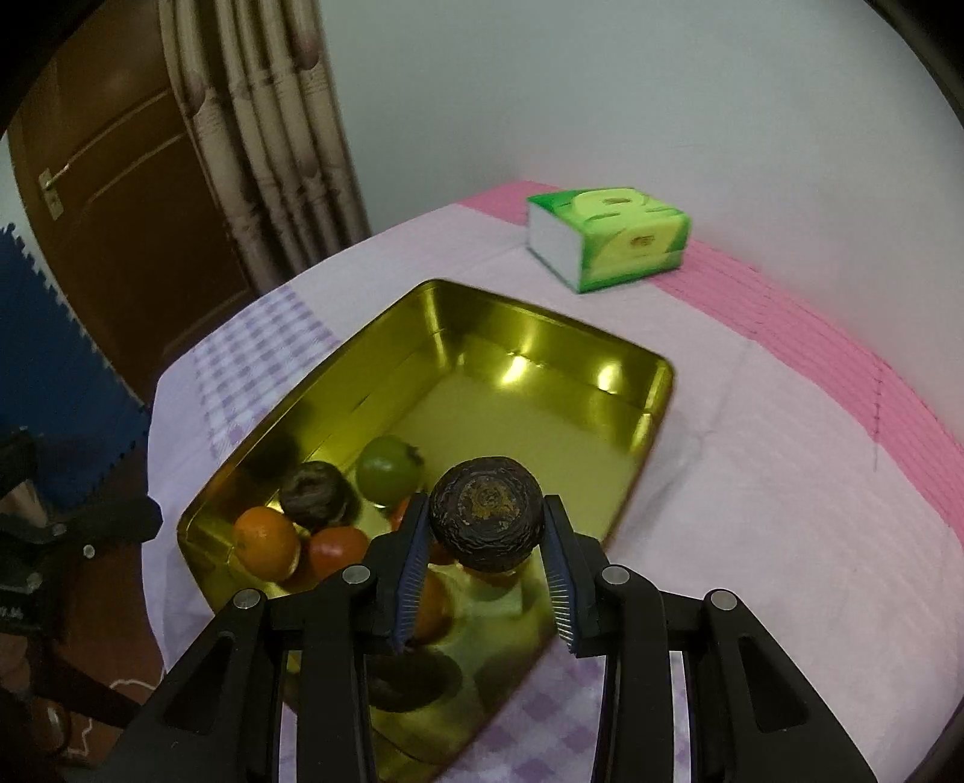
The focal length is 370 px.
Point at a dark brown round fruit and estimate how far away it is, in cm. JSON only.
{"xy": [487, 512], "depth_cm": 10.6}
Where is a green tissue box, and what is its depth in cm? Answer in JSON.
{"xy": [606, 235], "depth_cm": 26.2}
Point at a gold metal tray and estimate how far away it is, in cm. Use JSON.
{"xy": [543, 320], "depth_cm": 21.6}
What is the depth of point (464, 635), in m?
0.151
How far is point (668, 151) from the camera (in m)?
0.319
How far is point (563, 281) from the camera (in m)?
0.315
